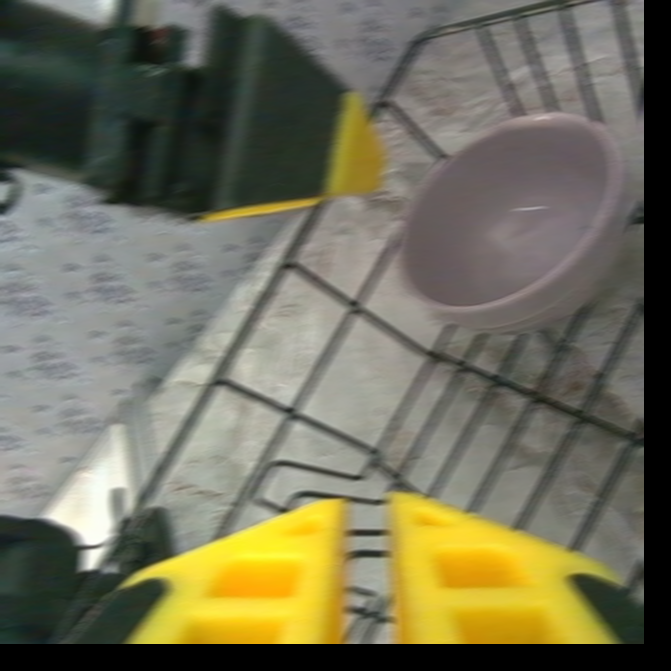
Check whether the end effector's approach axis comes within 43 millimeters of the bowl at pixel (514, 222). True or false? False
